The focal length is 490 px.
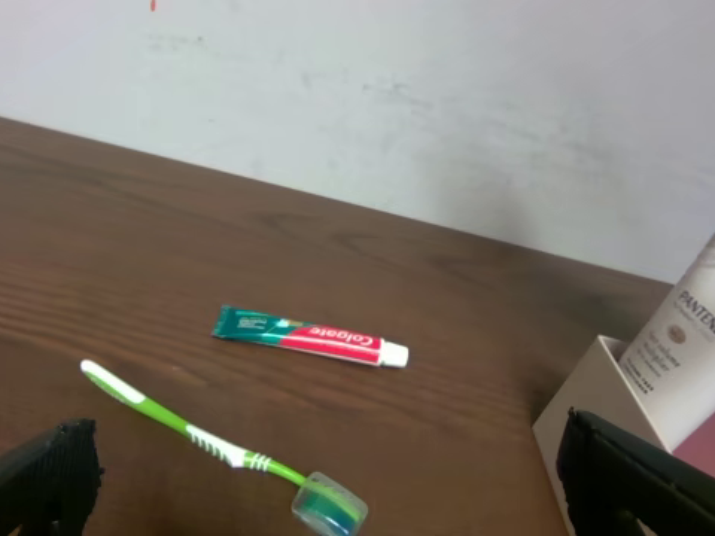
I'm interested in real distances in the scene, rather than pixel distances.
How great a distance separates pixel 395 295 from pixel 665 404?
0.781ft

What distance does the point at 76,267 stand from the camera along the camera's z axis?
37.2 centimetres

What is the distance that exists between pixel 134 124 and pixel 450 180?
1.292 ft

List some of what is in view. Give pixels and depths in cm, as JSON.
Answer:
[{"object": "toothpaste", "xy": [309, 335], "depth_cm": 36.3}, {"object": "toothbrush", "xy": [197, 436], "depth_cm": 27.0}]

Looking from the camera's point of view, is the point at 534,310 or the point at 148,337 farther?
the point at 534,310

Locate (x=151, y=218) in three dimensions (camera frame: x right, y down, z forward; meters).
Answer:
(-0.205, -0.049, 0.464)

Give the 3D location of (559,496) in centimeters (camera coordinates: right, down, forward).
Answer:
(12.9, 14.7, 31.9)

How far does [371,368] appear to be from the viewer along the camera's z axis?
37.5 cm

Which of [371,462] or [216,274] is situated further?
[216,274]

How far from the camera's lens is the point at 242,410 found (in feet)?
1.000

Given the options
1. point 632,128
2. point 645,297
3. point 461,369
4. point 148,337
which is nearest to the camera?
point 148,337

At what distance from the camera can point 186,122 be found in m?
0.569

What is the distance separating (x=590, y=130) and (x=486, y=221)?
156 millimetres

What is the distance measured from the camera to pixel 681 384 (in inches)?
10.87

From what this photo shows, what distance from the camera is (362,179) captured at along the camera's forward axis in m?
0.610

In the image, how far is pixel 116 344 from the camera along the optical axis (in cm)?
31.8

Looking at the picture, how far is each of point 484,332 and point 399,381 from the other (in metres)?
0.129

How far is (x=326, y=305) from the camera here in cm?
42.5
